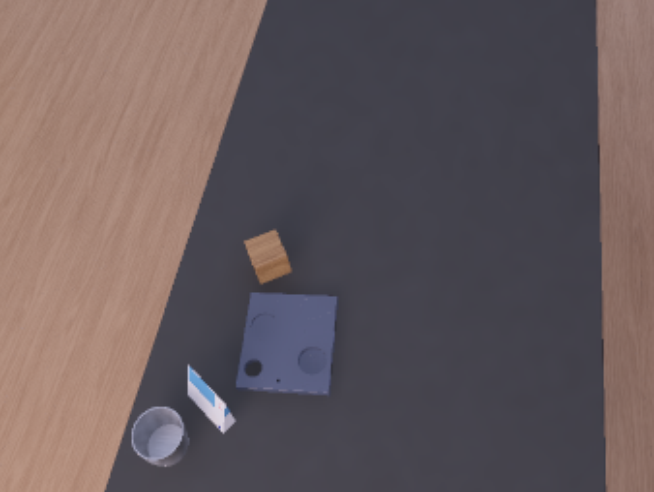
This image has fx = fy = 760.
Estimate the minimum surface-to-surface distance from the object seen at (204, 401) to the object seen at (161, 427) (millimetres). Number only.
27

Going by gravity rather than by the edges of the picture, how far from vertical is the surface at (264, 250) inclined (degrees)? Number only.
89

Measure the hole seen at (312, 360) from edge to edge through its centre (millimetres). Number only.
33

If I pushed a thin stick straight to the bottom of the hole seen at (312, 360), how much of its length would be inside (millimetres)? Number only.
8

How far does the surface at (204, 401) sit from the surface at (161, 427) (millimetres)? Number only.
56

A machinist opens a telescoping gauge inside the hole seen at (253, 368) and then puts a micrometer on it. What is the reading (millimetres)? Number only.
21

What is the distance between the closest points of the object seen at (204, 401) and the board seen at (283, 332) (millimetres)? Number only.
24

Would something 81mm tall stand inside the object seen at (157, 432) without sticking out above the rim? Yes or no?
no

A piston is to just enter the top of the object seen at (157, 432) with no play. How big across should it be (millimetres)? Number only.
52

